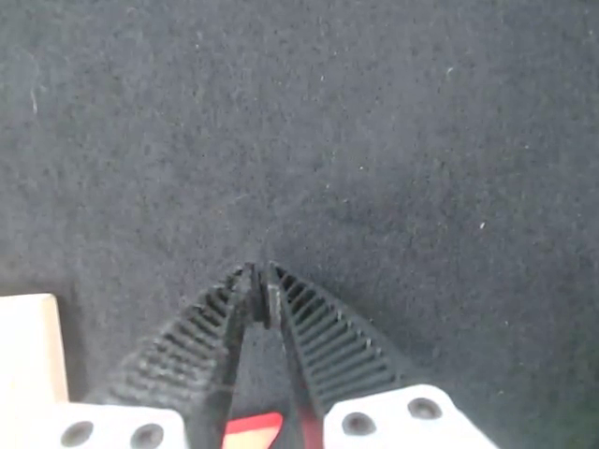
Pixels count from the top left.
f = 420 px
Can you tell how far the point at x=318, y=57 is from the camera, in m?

Around 0.133 meters

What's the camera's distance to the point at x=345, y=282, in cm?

Around 13.6 centimeters

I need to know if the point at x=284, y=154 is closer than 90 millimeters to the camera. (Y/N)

N

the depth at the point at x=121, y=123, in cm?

Around 13.7 centimeters

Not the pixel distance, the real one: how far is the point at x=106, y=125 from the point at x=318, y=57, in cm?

Around 7.1 centimeters

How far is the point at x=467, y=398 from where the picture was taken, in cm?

Around 13.6 centimeters

